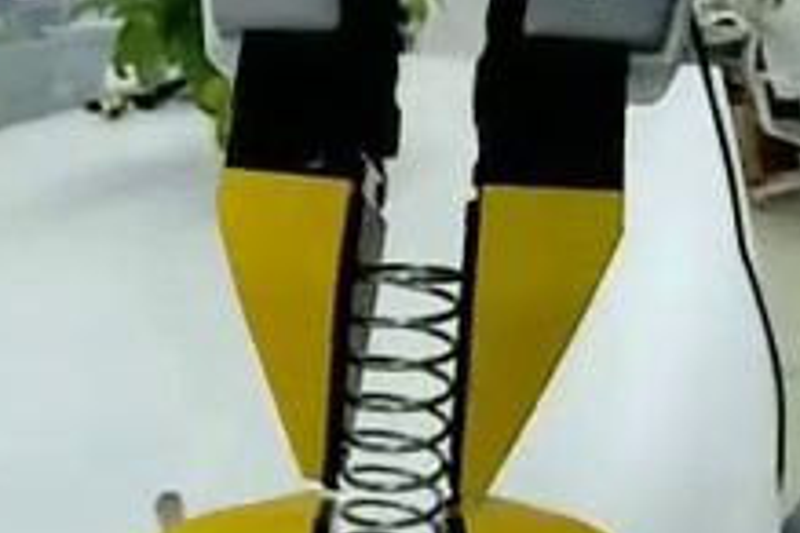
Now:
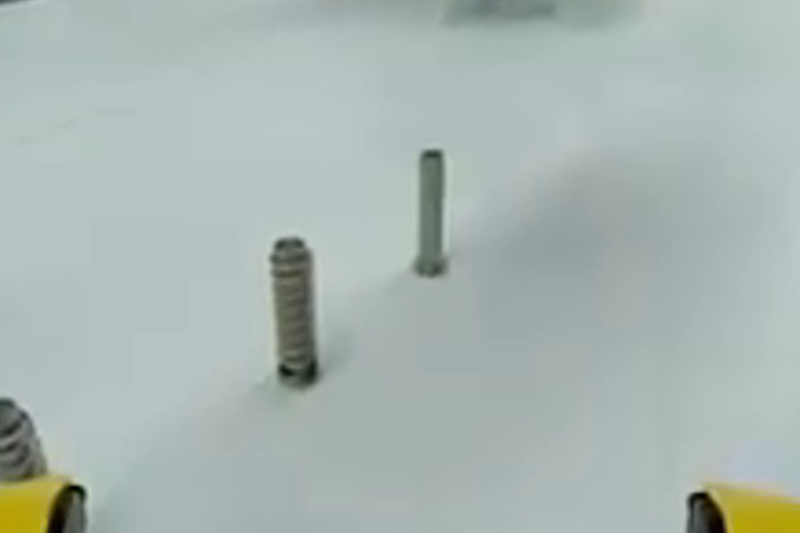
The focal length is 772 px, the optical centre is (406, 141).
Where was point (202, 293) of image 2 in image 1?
out of view
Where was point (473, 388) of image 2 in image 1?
out of view
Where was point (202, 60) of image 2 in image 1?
out of view
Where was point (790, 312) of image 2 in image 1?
out of view
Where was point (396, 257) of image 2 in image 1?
out of view
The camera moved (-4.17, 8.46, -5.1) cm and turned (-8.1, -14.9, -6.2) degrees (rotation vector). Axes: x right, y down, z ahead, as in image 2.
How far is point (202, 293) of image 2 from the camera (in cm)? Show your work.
Match in image 1: out of view, so can't triangulate
Estimated depth ≈ 33.9 cm
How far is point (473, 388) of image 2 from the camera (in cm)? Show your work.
Match in image 1: out of view, so can't triangulate
Estimated depth ≈ 27.9 cm
